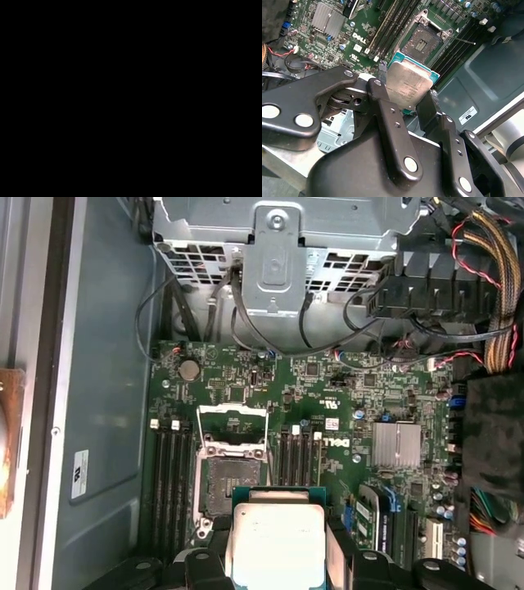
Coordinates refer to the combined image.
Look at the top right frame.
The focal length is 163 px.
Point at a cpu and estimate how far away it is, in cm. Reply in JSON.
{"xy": [410, 82], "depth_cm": 14.2}
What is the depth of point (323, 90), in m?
0.08
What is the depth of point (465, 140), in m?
0.11
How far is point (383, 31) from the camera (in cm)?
28.1
